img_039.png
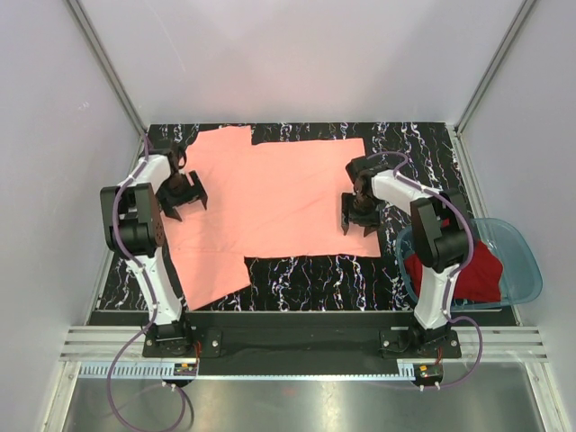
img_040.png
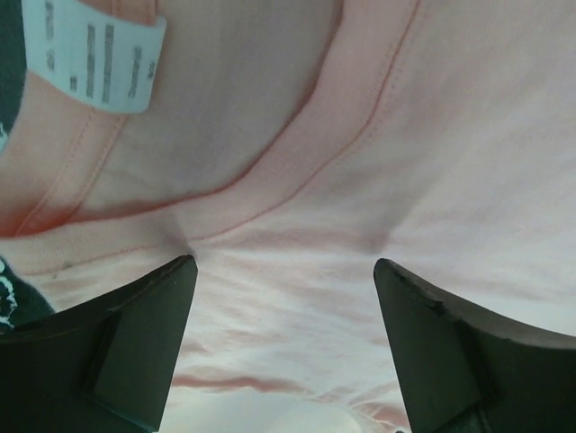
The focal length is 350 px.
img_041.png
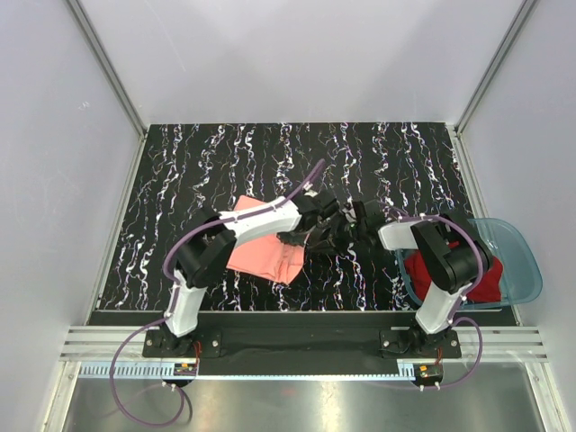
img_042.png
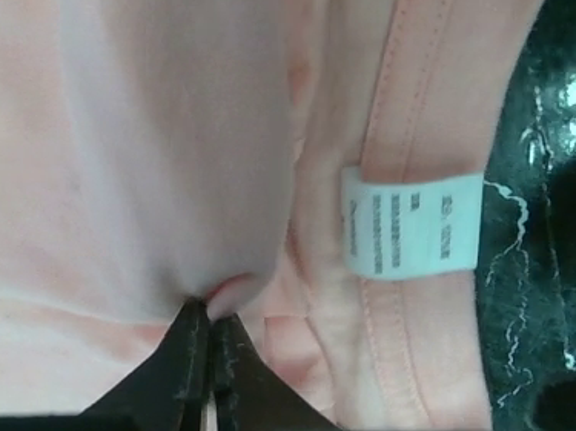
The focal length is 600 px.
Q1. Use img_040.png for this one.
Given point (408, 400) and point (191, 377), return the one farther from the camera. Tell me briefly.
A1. Looks like point (191, 377).

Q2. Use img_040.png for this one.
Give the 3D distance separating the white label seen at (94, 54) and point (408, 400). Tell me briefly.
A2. Around 0.139 m.

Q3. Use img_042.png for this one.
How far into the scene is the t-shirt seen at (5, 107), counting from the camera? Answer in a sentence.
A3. I'd say 0.151 m.

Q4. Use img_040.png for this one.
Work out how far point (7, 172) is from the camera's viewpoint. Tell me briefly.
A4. Roughly 0.122 m.

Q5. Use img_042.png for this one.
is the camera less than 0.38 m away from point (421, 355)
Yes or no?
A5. yes

